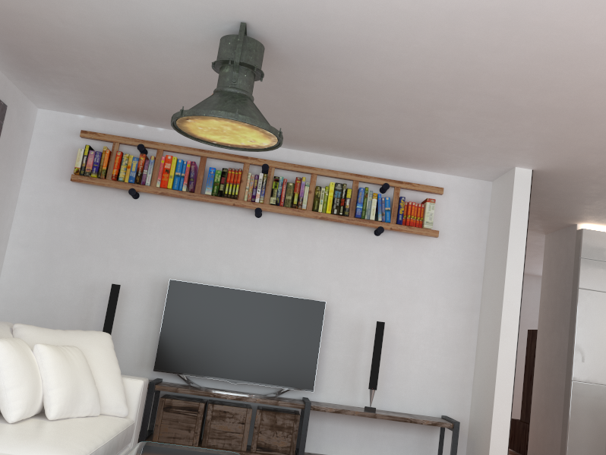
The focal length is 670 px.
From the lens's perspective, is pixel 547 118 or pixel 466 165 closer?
pixel 547 118

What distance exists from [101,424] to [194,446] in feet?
5.25

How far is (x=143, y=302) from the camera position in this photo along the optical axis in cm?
544

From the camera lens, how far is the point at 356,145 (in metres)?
5.30

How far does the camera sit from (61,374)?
3.46 metres

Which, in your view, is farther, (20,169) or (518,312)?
(20,169)

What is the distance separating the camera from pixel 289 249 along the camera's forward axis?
18.3ft

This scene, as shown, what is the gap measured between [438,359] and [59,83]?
3.60 metres

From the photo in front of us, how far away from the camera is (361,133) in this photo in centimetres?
497

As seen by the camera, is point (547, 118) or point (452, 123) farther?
point (452, 123)

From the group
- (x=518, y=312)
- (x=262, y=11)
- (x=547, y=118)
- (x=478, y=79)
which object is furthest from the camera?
(x=518, y=312)

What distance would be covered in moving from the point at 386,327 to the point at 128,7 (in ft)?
10.6

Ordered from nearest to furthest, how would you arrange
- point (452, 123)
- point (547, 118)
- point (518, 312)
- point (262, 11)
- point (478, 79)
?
point (262, 11)
point (478, 79)
point (547, 118)
point (452, 123)
point (518, 312)

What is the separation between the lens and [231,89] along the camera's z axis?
3407 mm

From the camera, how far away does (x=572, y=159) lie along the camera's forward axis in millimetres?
4816

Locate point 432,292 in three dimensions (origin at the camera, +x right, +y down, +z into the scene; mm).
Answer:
(1082, 539, 5586)

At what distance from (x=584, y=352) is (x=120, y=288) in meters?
4.45

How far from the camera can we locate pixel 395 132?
4832 millimetres

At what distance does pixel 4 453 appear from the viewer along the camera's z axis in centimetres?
268

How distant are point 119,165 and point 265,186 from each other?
3.80 ft

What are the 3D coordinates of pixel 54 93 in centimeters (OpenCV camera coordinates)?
(-186, -101, 514)

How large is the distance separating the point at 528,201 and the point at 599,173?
571mm

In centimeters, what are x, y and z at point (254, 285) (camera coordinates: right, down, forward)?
(-40, 47, 550)
